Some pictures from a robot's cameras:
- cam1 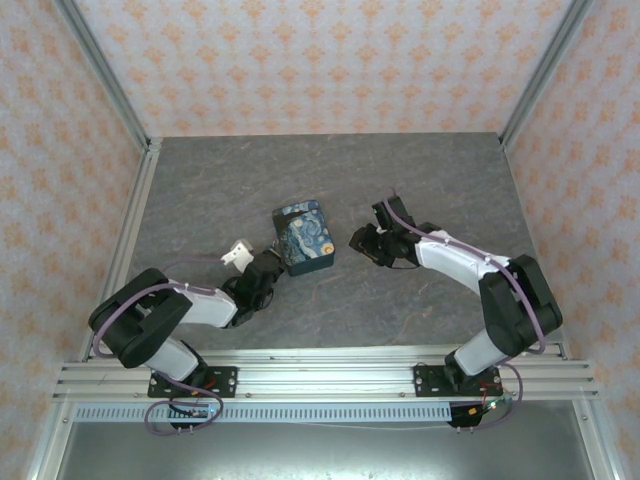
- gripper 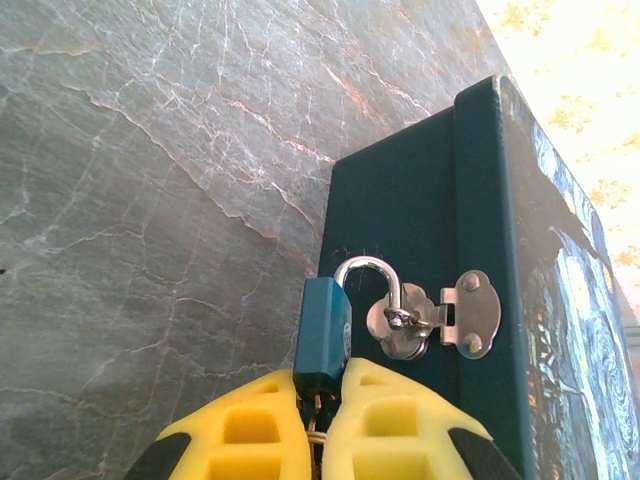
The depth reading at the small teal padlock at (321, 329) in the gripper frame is 89 millimeters.
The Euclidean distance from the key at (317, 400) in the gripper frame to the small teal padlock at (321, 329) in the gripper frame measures 16 millimeters.
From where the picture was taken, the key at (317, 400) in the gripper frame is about 87 millimeters away.
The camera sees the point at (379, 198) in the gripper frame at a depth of 147 millimeters.
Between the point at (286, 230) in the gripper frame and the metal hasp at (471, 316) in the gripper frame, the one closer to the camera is the metal hasp at (471, 316) in the gripper frame.
